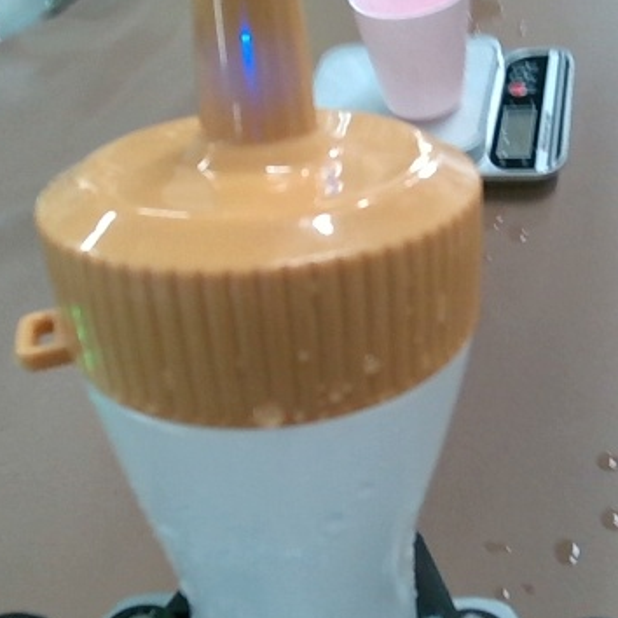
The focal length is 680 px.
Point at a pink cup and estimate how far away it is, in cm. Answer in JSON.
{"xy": [409, 4], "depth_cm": 43.9}
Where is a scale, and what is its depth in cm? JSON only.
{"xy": [510, 123], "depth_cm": 47.8}
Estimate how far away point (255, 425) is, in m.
0.079
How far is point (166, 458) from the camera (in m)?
0.084
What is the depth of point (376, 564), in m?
0.105
